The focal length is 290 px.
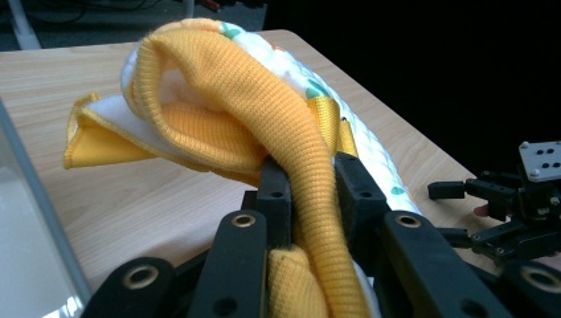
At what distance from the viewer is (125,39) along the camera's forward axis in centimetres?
145.2

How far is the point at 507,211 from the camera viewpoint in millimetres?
317

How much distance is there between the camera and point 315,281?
0.08m

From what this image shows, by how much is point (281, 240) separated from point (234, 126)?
4.2cm

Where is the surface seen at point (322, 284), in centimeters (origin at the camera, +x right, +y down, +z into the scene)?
(1.1, 3.3, 7.5)

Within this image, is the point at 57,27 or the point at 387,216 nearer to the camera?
the point at 387,216

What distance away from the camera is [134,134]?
0.10m

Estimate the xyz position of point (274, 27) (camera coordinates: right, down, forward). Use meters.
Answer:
(-0.021, -0.590, 1.283)

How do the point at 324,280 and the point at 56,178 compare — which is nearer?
the point at 324,280

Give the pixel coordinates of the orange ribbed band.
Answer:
(301,142)

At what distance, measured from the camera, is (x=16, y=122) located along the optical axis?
26.2 centimetres

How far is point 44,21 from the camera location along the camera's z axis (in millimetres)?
1335

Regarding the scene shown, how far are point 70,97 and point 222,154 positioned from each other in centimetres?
29.6

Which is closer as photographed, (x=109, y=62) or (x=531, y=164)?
(x=531, y=164)

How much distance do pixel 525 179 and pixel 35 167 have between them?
17.18 inches

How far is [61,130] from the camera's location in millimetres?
272

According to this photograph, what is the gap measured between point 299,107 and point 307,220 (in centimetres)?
3.4

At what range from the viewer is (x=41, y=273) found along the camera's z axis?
18.9 cm
